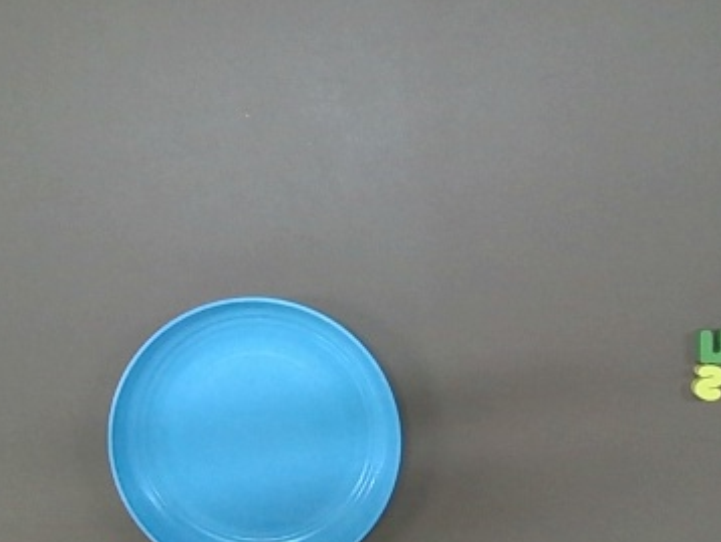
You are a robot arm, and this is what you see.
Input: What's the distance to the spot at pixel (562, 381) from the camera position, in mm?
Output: 545 mm
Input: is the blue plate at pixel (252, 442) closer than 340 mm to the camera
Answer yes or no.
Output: no
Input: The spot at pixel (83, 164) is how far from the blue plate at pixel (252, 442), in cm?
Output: 22.3 cm
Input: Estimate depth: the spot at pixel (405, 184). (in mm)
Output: 537 mm
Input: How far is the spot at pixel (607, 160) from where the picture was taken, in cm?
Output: 53.9 cm
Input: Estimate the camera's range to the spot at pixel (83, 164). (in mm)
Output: 532 mm
